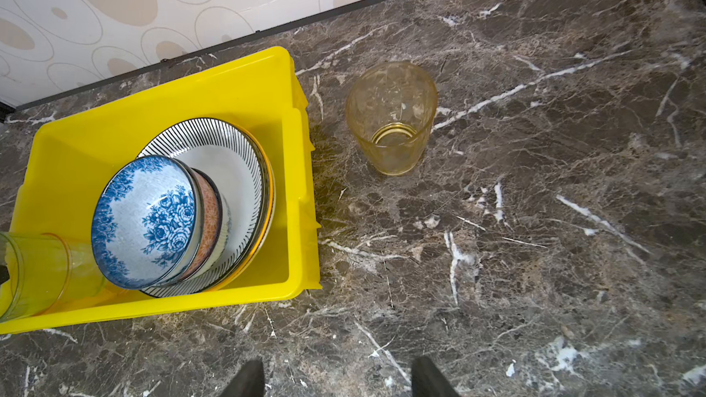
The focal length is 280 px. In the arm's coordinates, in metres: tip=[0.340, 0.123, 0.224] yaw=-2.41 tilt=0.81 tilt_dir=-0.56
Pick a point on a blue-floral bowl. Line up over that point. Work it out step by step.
Blue-floral bowl: at (148, 223)
Where the gripper would land: (390, 327)
Gap right in the picture ~ -0.245 m
Gap up in the picture ~ 0.100 m
Picture right, in the arm's axes = (cos(yaw), sin(yaw)) = (cos(-2.41), sin(-2.41)) = (-0.744, -0.668)
Picture up, in the arm's axes = (-sin(yaw), cos(yaw)) = (0.668, -0.744)
Move = gap right * picture right + gap up * picture up = -0.245 * (-0.744, -0.668) + 0.100 * (0.668, -0.744) = (0.249, 0.089) m
Target = tip + move = (0.340, 0.123) + (0.249, 0.089) = (0.589, 0.212) m
Length of the move = sqrt(0.249**2 + 0.089**2) = 0.264 m
Lined up before moving (within 0.02 m)? 0.264 >= 0.02, so no
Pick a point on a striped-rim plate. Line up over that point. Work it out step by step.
Striped-rim plate: at (220, 150)
Where the gripper would land: (390, 327)
Gap right in the picture ~ -0.196 m
Gap up in the picture ~ 0.196 m
Picture right, in the arm's axes = (cos(yaw), sin(yaw)) = (cos(-2.41), sin(-2.41)) = (-0.744, -0.668)
Picture up, in the arm's axes = (-sin(yaw), cos(yaw)) = (0.668, -0.744)
Move = gap right * picture right + gap up * picture up = -0.196 * (-0.744, -0.668) + 0.196 * (0.668, -0.744) = (0.277, -0.015) m
Target = tip + move = (0.340, 0.123) + (0.277, -0.015) = (0.617, 0.108) m
Length of the move = sqrt(0.277**2 + (-0.015)**2) = 0.277 m
Lined up before moving (within 0.02 m)? 0.277 >= 0.02, so no
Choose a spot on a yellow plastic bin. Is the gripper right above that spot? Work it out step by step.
Yellow plastic bin: at (297, 184)
Where the gripper would land: (390, 327)
Gap right in the picture ~ -0.067 m
Gap up in the picture ~ 0.118 m
Picture right, in the arm's axes = (cos(yaw), sin(yaw)) = (cos(-2.41), sin(-2.41)) = (-0.744, -0.668)
Picture up, in the arm's axes = (-sin(yaw), cos(yaw)) = (0.668, -0.744)
Move = gap right * picture right + gap up * picture up = -0.067 * (-0.744, -0.668) + 0.118 * (0.668, -0.744) = (0.129, -0.043) m
Target = tip + move = (0.340, 0.123) + (0.129, -0.043) = (0.469, 0.080) m
Length of the move = sqrt(0.129**2 + (-0.043)**2) = 0.136 m
Lined up (within 0.02 m)? 0.136 >= 0.02, so no
